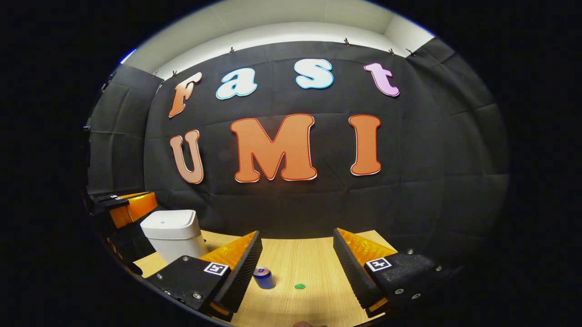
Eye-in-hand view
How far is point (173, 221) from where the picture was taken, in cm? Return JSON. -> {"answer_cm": 32.2}
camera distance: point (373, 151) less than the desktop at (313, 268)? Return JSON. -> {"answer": false}
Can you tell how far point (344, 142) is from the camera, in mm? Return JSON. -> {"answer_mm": 574}
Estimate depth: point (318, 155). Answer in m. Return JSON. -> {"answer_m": 0.583}
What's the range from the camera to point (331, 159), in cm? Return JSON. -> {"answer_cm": 58.3}
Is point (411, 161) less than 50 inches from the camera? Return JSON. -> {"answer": true}
